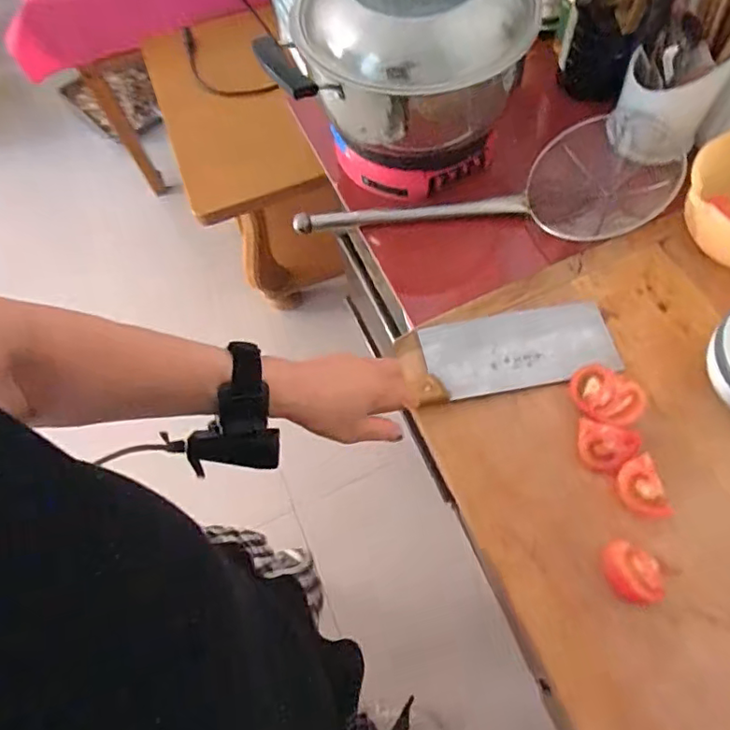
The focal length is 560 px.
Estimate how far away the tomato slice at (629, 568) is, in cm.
51.7
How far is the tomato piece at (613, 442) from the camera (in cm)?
57.5
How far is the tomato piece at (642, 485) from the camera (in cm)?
55.4
